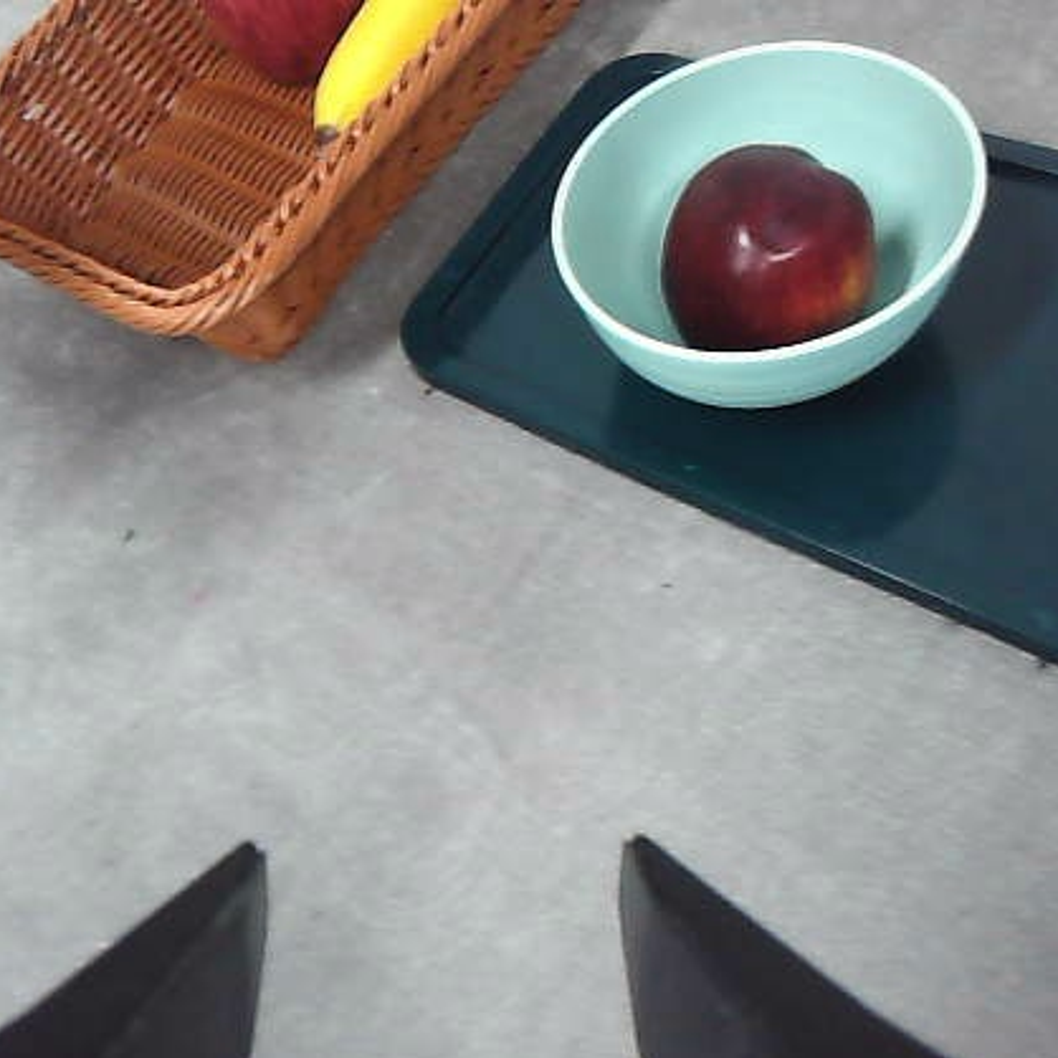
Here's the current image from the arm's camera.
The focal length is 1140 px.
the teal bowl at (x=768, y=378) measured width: 12 cm.
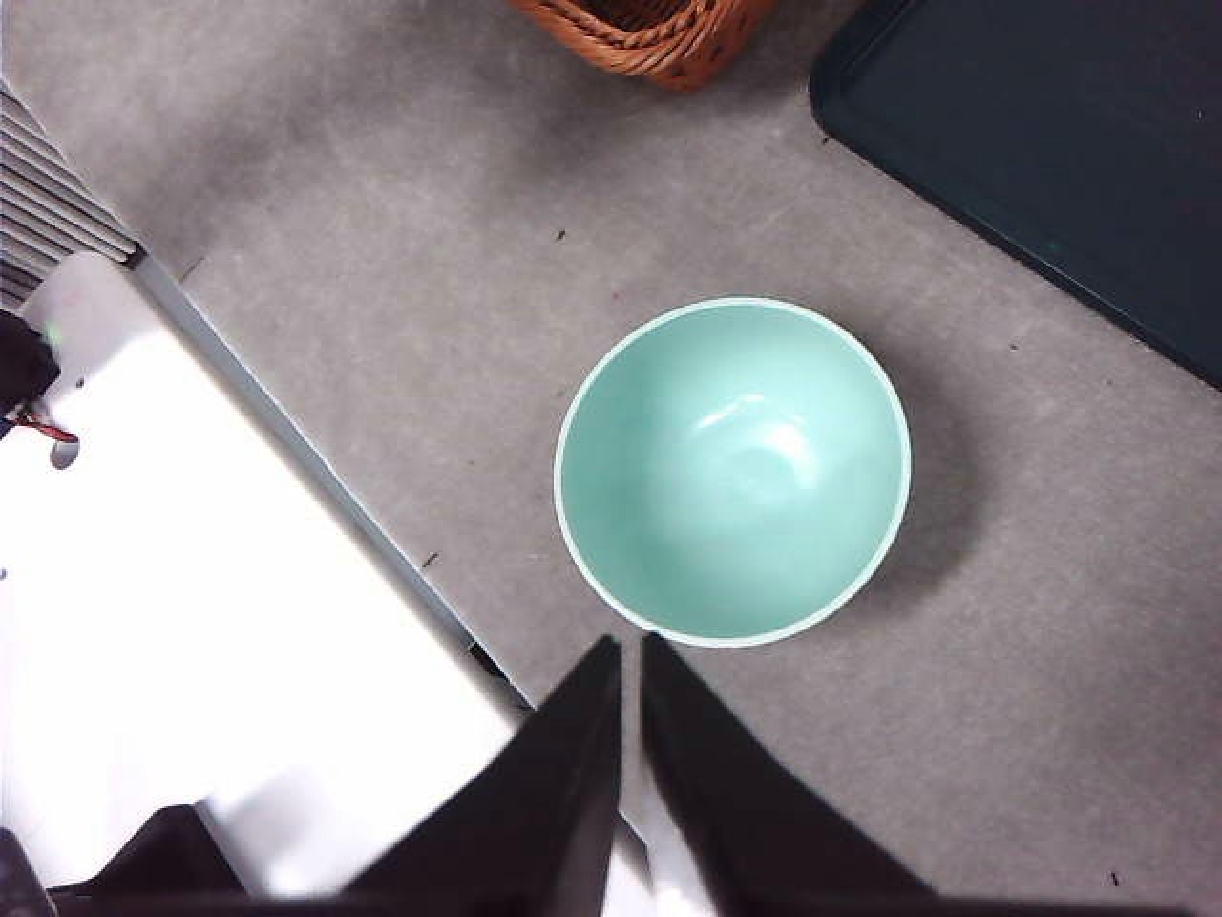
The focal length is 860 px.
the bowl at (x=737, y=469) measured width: 12 cm.
